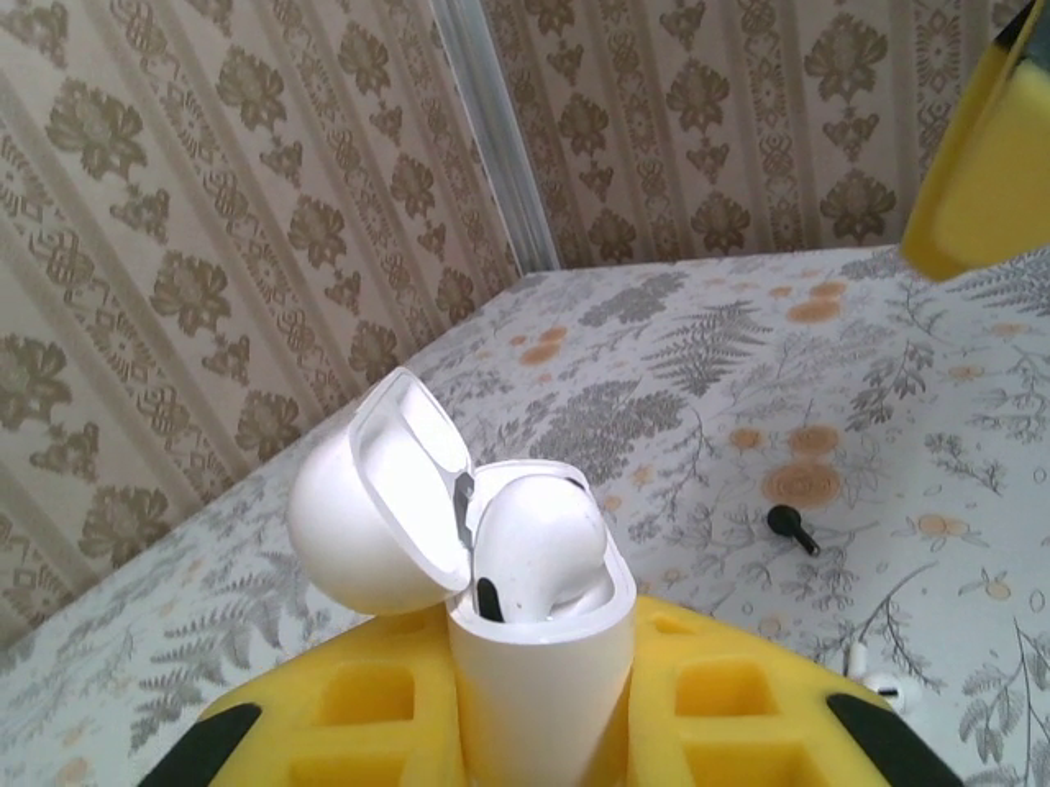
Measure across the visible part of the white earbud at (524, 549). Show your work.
Real size ≈ 1.4 cm
Opposite edges: (474, 549), (604, 549)
Size in the image = 604 - 474 = 130 px
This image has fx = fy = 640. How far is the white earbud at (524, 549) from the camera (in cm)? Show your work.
Distance = focal length · real size / size in the image = 640 · 1.4 / 130 = 6.9 cm
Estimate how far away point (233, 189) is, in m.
0.562
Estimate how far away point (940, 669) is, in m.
0.234
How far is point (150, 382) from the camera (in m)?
0.515
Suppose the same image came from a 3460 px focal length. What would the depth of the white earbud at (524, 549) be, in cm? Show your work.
Distance = focal length · real size / size in the image = 3460 · 1.4 / 130 = 37.3 cm
